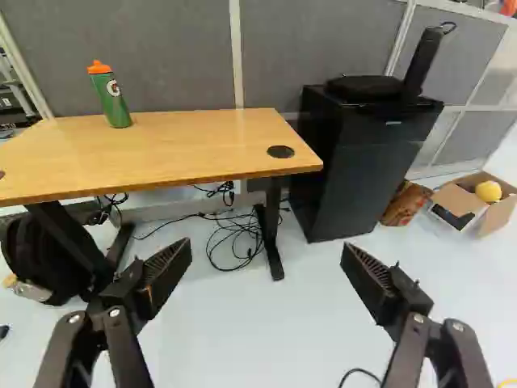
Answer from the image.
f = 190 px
- real distance the black cabinet at (x=356, y=153) to the bottle at (x=113, y=99): 97.3 centimetres
- farther object (the bottle at (x=113, y=99) | the brown bag at (x=401, y=203)): the brown bag
- the bottle at (x=113, y=99) breadth: 7.4 centimetres
